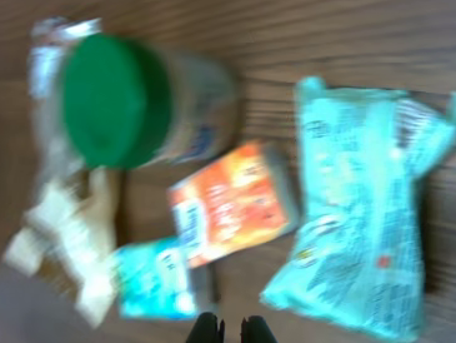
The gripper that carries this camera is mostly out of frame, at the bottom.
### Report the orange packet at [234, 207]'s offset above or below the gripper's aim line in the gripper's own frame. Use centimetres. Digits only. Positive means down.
3.3

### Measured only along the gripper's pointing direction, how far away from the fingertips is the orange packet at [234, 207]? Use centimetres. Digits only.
12.7

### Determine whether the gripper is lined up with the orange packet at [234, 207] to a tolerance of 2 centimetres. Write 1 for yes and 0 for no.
0

